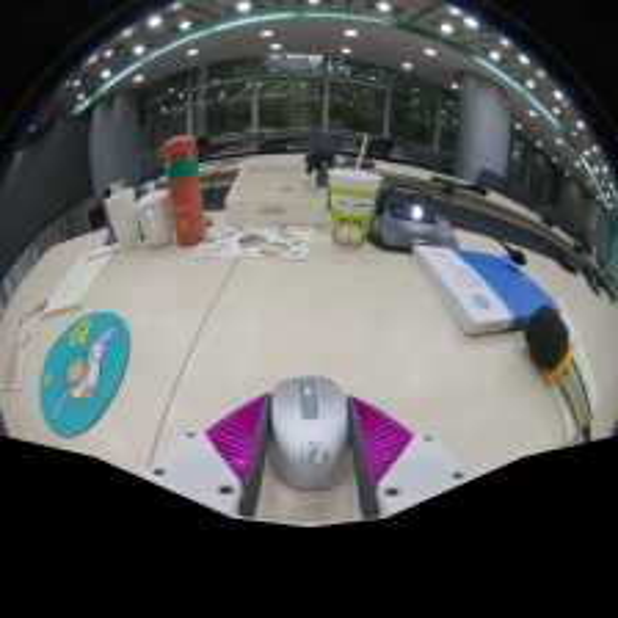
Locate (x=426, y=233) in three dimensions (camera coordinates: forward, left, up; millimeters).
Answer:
(426, -233, 150)

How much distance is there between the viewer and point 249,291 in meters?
0.322

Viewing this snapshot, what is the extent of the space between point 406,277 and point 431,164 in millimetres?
2965

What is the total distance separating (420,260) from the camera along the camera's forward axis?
0.384 metres

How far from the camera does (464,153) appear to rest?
102.61 inches

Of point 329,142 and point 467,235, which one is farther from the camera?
point 329,142

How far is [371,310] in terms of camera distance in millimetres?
297

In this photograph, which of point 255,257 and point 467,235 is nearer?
point 255,257

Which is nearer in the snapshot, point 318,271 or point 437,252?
point 318,271

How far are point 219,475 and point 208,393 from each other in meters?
0.147

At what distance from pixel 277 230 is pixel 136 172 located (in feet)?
17.285

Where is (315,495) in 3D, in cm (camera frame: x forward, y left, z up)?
(13.8, -0.5, -13.8)

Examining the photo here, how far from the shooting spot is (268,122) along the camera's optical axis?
3670 millimetres

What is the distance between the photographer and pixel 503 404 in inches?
7.19

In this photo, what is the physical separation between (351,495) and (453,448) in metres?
0.101

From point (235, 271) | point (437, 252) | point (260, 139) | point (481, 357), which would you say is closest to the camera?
point (481, 357)

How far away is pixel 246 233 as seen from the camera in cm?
46.8

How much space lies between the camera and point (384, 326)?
27.6 cm

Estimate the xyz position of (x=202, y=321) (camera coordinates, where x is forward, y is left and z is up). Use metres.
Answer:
(0.274, 0.130, -0.016)

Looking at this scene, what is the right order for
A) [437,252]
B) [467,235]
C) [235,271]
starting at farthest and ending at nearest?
[467,235]
[437,252]
[235,271]

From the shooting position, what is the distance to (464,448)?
15.5cm

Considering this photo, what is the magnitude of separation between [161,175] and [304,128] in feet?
10.363

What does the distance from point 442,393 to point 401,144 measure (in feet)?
17.791
